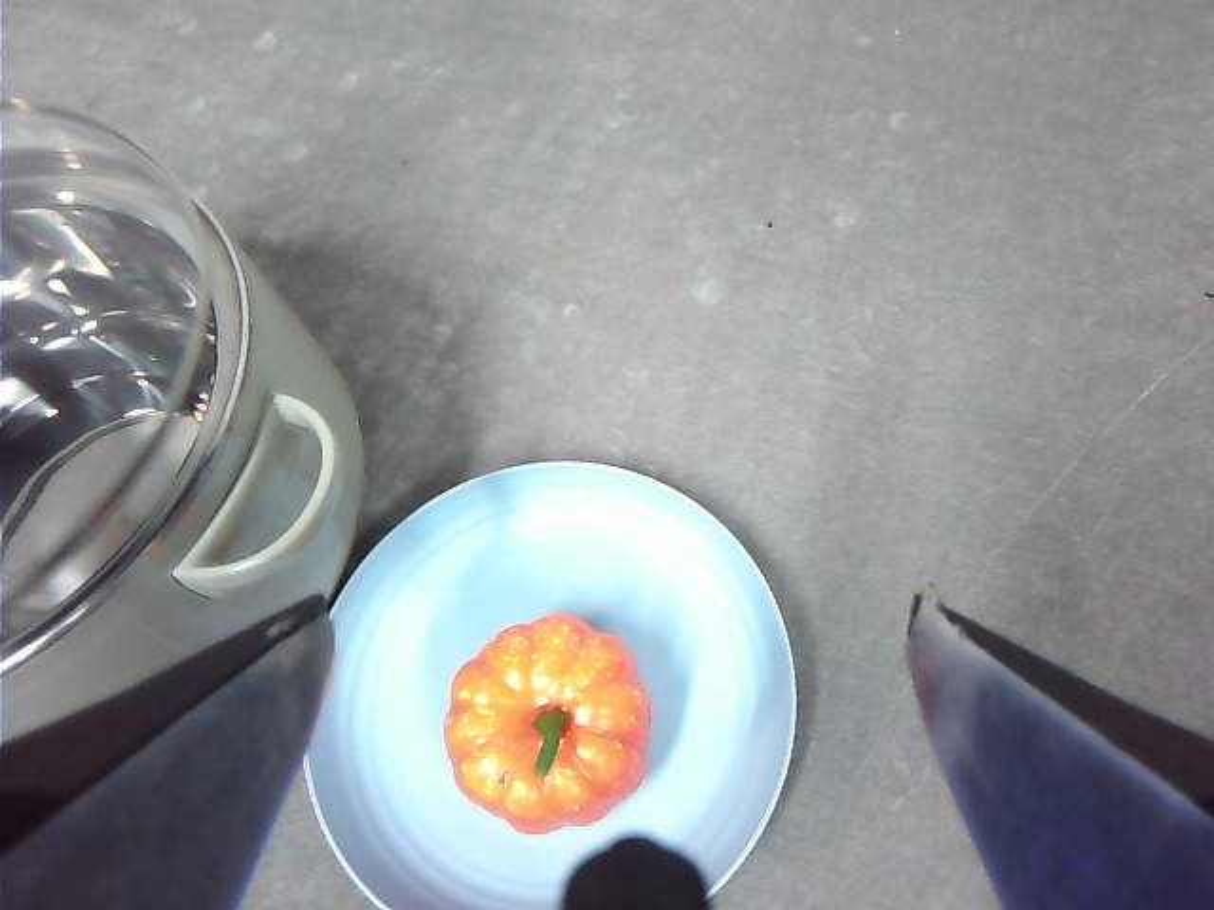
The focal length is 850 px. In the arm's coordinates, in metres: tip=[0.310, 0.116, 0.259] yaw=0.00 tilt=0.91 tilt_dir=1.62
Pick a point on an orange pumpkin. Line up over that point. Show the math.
Orange pumpkin: pixel (551, 706)
Going straight down, the gripper lands at: (647, 830)
Gap right in the image ≈ -0.034 m
Gap up in the image ≈ 0.034 m
Image right, in the arm's axes = (cos(yaw), sin(yaw)) = (cos(0.00), sin(0.00)) = (1.000, 0.000)
Image up, in the arm's axes = (-sin(yaw), cos(yaw)) = (0.000, 1.000)
Move = gap right × image right + gap up × image up = -0.034 × (1.000, 0.000) + 0.034 × (0.000, 1.000) = (-0.034, 0.034) m
Target = tip + move = (0.310, 0.116) + (-0.034, 0.034) = (0.276, 0.150) m
Distance to move = √((-0.034)² + 0.034²) = 0.048 m
Lined up to begin with (within 0.02 m)? 0.048 ≥ 0.02, so no
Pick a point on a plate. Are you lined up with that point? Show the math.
Plate: pixel (528, 541)
Going straight down, the gripper lands at: (647, 830)
Gap right in the image ≈ -0.055 m
Gap up in the image ≈ 0.122 m
Image right, in the arm's axes = (cos(yaw), sin(yaw)) = (cos(0.00), sin(0.00)) = (1.000, 0.000)
Image up, in the arm's axes = (-sin(yaw), cos(yaw)) = (0.000, 1.000)
Move = gap right × image right + gap up × image up = -0.055 × (1.000, 0.000) + 0.122 × (0.000, 1.000) = (-0.055, 0.122) m
Target = tip + move = (0.310, 0.116) + (-0.055, 0.122) = (0.255, 0.238) m
Distance to move = √((-0.055)² + 0.122²) = 0.134 m
Lined up (within 0.02 m)? 0.134 ≥ 0.02, so no
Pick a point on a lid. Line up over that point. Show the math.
Lid: pixel (107, 313)
Going straight down, the gripper lands at: (647, 830)
Gap right in the image ≈ -0.244 m
Gap up in the image ≈ 0.206 m
Image right, in the arm's axes = (cos(yaw), sin(yaw)) = (cos(0.00), sin(0.00)) = (1.000, 0.000)
Image up, in the arm's axes = (-sin(yaw), cos(yaw)) = (0.000, 1.000)
Move = gap right × image right + gap up × image up = -0.244 × (1.000, 0.000) + 0.206 × (0.000, 1.000) = (-0.244, 0.206) m
Target = tip + move = (0.310, 0.116) + (-0.244, 0.206) = (0.066, 0.322) m
Distance to move = √((-0.244)² + 0.206²) = 0.319 m
Lined up to begin with (within 0.02 m)? 0.319 ≥ 0.02, so no
